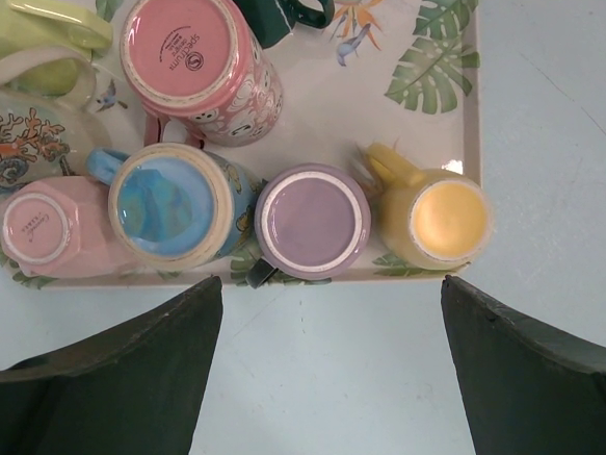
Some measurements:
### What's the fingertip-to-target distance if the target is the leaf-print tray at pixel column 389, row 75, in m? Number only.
0.27

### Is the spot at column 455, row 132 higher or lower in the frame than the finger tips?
higher

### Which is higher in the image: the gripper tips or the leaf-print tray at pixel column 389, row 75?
the leaf-print tray at pixel column 389, row 75

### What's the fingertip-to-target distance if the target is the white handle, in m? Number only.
0.31

